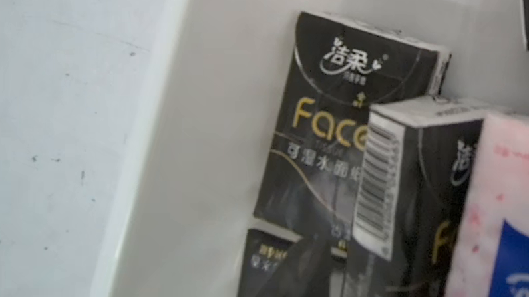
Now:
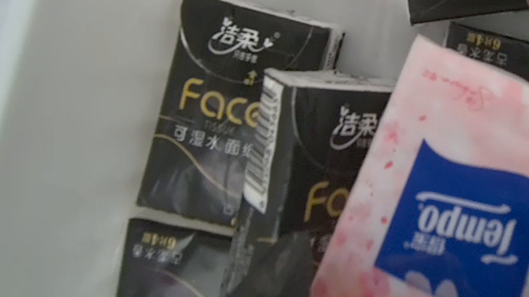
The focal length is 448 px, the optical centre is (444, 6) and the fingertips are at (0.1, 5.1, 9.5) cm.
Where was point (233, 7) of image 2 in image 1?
[343, 27]
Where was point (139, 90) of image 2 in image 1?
[257, 105]
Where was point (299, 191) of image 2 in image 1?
[426, 233]
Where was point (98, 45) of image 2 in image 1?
[225, 64]
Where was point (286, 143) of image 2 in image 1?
[410, 184]
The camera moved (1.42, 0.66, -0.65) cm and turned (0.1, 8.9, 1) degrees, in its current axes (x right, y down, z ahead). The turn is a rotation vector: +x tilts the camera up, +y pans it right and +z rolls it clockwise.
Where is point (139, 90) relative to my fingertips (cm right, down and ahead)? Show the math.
Same point in image 1: (257, 105)
Lens distortion: small
Corrected for the turn = (257, 105) rotated by (-0.1, -8.9, -1) degrees = (171, 118)
Shift in x = 171 − 139 = 32 px
Pixels from centre = 171 − 444 = -273 px
Depth = (focal length × move right − pixels from centre × move ahead) ÷ shift = (448 × 1.42 − (-273) × (-0.65)) ÷ 32 = (636.16 − 177.45) ÷ 32 = 458.71 ÷ 32 = 14.3 cm
Right of the camera ≈ -9.7 cm
Down from the camera ≈ 2.5 cm
Offset = (right, down, depth) − fingertips = (-9.7, 2.5, 14.3) − (0.1, 5.1, 9.5) = (-9.8, -2.6, 4.8) cm
Between the fingers? no
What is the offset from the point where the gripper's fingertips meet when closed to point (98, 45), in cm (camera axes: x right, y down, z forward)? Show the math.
Same point in image 1: (225, 64)
Lens distortion: small
Corrected for the turn = (225, 64) rotated by (-0.1, -8.9, -1) degrees = (132, 75)
Shift in x = 132 − 98 = 34 px
Pixels from centre = 132 − 444 = -312 px
Depth = (focal length × move right − pixels from centre × move ahead) ÷ shift = (448 × 1.42 − (-312) × (-0.65)) ÷ 34 = (636.16 − 202.8) ÷ 34 = 433.36 ÷ 34 = 12.7 cm
Right of the camera = (x − centre x) × depth ÷ focal length = (98 − 444) × 12.7 ÷ 448 = -9.8 cm
Down from the camera = (y − centre y) × depth ÷ focal length = (45 − 6) × 12.7 ÷ 448 = 1.1 cm
Offset = (right, down, depth) − fingertips = (-9.8, 1.1, 12.7) − (0.1, 5.1, 9.5) = (-9.9, -4.0, 3.2) cm
Between the fingers? no
